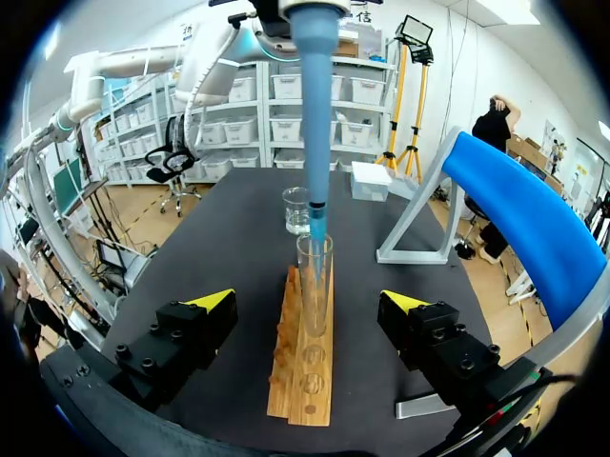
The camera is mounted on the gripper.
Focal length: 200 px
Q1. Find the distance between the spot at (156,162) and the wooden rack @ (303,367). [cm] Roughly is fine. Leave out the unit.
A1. 277

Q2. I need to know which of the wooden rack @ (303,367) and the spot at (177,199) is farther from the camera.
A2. spot at (177,199)

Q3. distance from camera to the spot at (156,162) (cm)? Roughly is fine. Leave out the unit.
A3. 193

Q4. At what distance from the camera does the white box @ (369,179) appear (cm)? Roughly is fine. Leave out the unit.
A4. 52

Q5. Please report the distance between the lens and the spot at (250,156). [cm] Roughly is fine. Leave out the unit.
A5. 200

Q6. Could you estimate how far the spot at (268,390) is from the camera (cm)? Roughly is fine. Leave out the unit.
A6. 18

